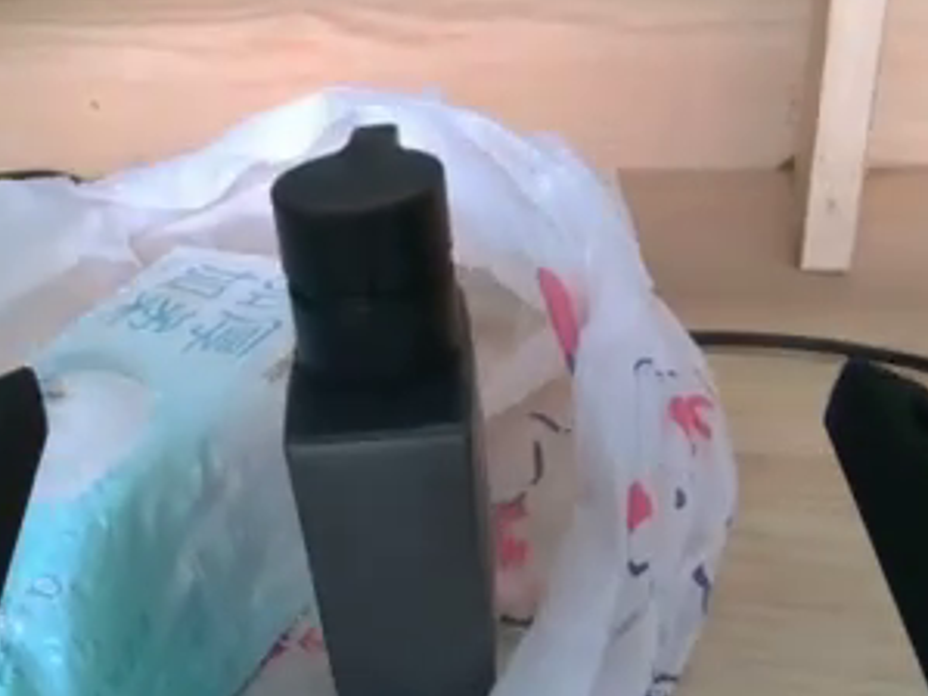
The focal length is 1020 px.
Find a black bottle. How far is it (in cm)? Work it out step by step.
Location: (383, 424)
Endpoints: (286, 452), (478, 435)
Apparent size = sqrt((478 - 286)^2 + (452 - 435)^2) = 193 px
Real size: about 3.1 cm
Depth = focal length * real size / apparent size = 1020 * 3.1 / 193 = 16.4 cm
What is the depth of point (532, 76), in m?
0.471
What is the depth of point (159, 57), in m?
0.519
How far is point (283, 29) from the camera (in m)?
0.491
